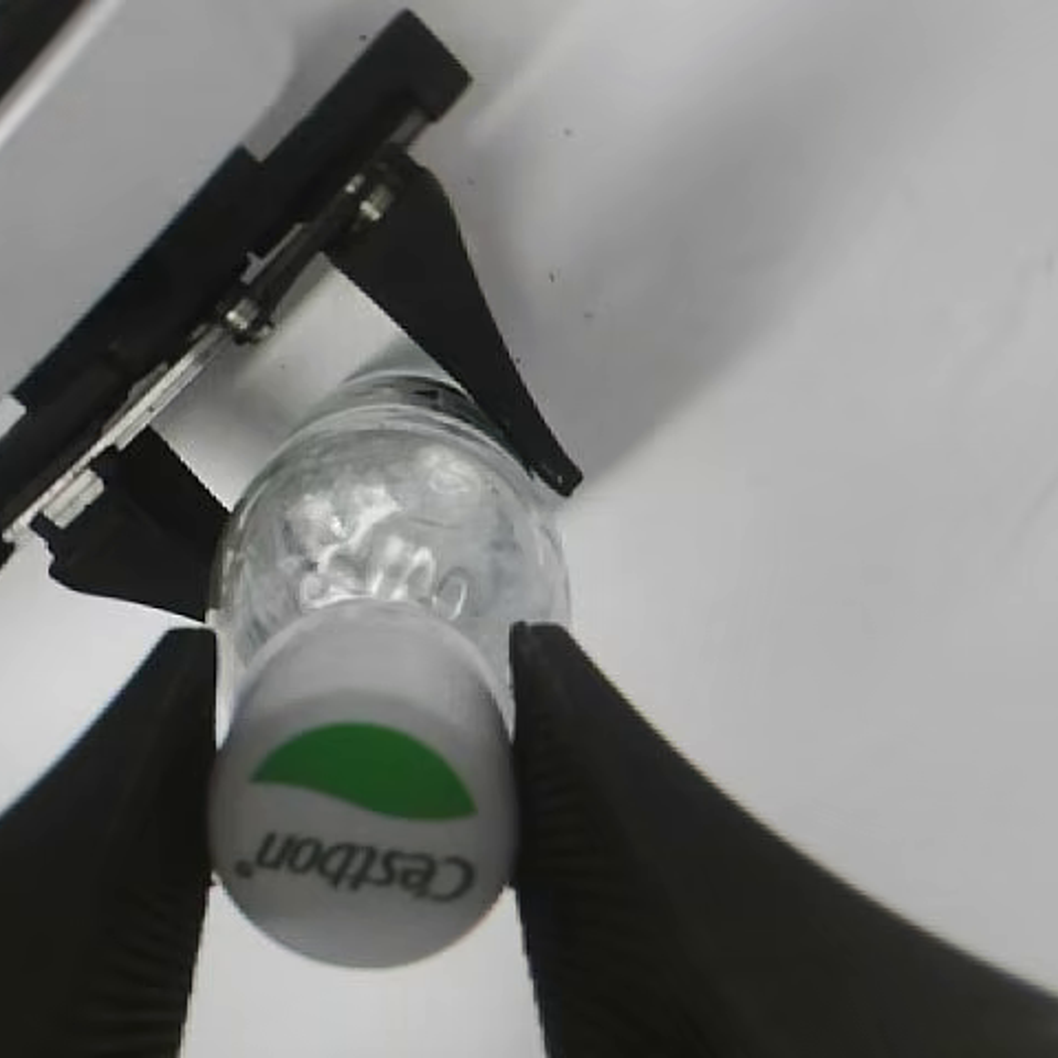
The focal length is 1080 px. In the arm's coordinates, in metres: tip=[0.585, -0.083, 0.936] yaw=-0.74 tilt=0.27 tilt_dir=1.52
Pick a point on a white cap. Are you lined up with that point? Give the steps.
White cap: pixel (364, 821)
Where the gripper would land: (367, 715)
Offset right in the picture ≈ 0.002 m
Offset up in the picture ≈ -0.004 m
Picture right, in the arm's axes = (cos(yaw), sin(yaw)) = (cos(-0.74), sin(-0.74)) = (0.738, -0.674)
Picture up, in the arm's axes = (-sin(yaw), cos(yaw)) = (0.674, 0.738)
Move = offset right · picture right + offset up · picture up = 0.002 · (0.738, -0.674) + (-0.004) · (0.674, 0.738) = (-0.001, -0.004) m
Goal = tip + move = (0.585, -0.083) + (-0.001, -0.004) = (0.584, -0.087) m
Distance to move = √((-0.001)² + (-0.004)²) = 0.004 m
Lined up (within 0.02 m)? 0.004 < 0.02, so yes
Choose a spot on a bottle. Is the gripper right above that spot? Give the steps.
Bottle: pixel (389, 549)
Where the gripper would land: (367, 715)
Offset right in the picture ≈ -0.003 m
Offset up in the picture ≈ 0.009 m
Picture right, in the arm's axes = (cos(yaw), sin(yaw)) = (cos(-0.74), sin(-0.74)) = (0.738, -0.674)
Picture up, in the arm's axes = (-sin(yaw), cos(yaw)) = (0.674, 0.738)
Move = offset right · picture right + offset up · picture up = -0.003 · (0.738, -0.674) + 0.009 · (0.674, 0.738) = (0.004, 0.009) m
Goal = tip + move = (0.585, -0.083) + (0.004, 0.009) = (0.589, -0.074) m
Distance to move = √(0.004² + 0.009²) = 0.010 m
Lined up (within 0.02 m)? 0.010 < 0.02, so yes
